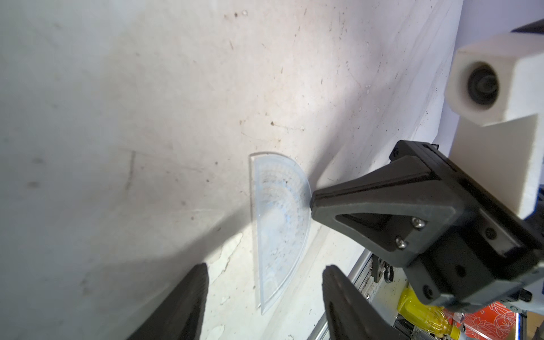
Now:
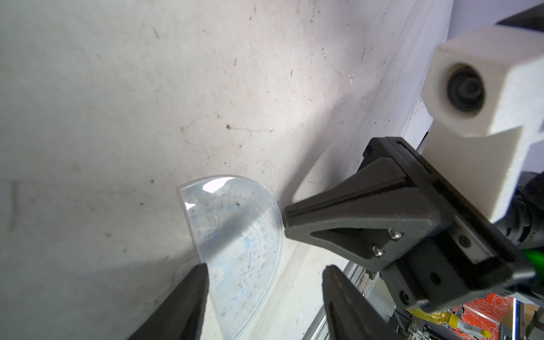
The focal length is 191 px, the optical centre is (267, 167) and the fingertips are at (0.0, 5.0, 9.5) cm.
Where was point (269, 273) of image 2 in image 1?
[297, 253]
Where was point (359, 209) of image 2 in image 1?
[384, 195]
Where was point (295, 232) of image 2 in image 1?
[321, 213]
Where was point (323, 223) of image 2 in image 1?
[348, 206]
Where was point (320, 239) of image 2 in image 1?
[344, 224]
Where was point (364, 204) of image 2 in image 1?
[388, 192]
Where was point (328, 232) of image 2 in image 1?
[351, 220]
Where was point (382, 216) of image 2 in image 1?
[405, 201]
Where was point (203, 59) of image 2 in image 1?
[260, 67]
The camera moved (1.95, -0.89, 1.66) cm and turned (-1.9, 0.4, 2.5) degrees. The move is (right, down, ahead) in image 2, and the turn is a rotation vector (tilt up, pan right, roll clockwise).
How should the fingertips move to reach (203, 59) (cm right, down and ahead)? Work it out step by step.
Match in image 1: (260, 67)
Lens distortion: small
Corrected for the turn = (260, 67) rotated by (1.9, -0.4, -2.5) degrees = (254, 59)
Shift in x = 254 - 203 = 51 px
Pixels from centre = 254 - 267 = -13 px
Depth = (focal length · move right - pixels from centre · move ahead) / shift = (191 · 1.95 - (-13) · 1.66) / 51 = (372.45 - (-21.58)) / 51 = 394.03 / 51 = 7.7 cm
Right of the camera ≈ -2.6 cm
Down from the camera ≈ -4.1 cm
Offset = (right, down, depth) - fingertips = (-2.6, -4.1, 7.7) - (0.0, 5.0, 9.5) = (-2.6, -9.1, -1.8) cm
If I closed now, would that point be between the fingertips? no
